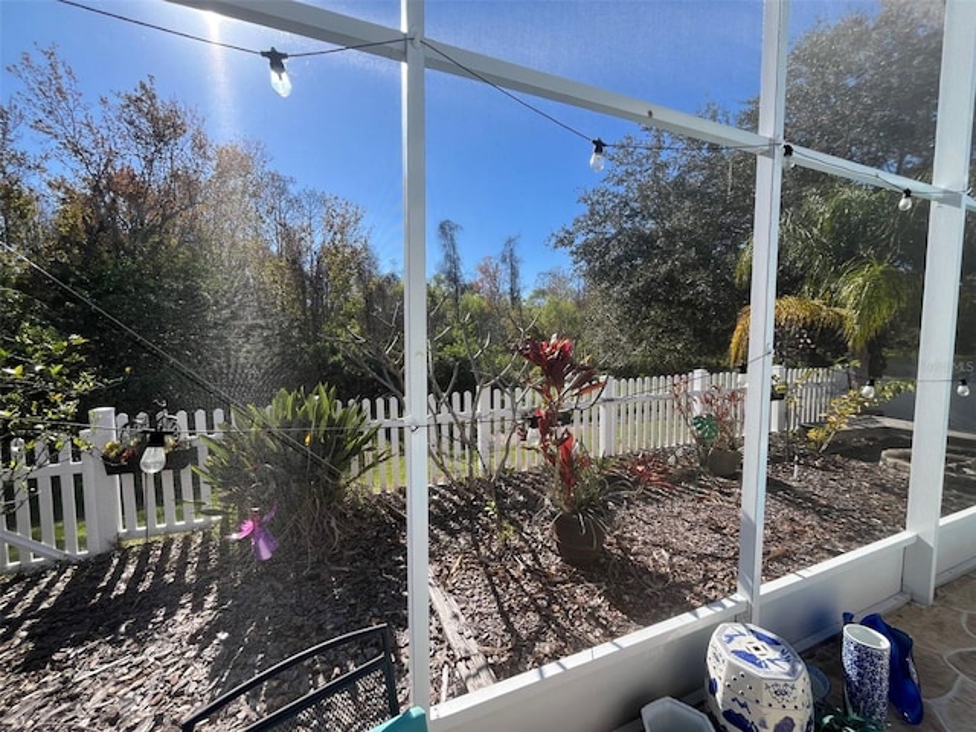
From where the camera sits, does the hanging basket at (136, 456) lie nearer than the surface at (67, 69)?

no

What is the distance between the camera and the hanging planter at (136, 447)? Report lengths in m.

about 3.264 m

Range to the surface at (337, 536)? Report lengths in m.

about 3.716 m

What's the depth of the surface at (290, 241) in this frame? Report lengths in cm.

about 303.6 cm

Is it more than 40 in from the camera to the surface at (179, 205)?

yes

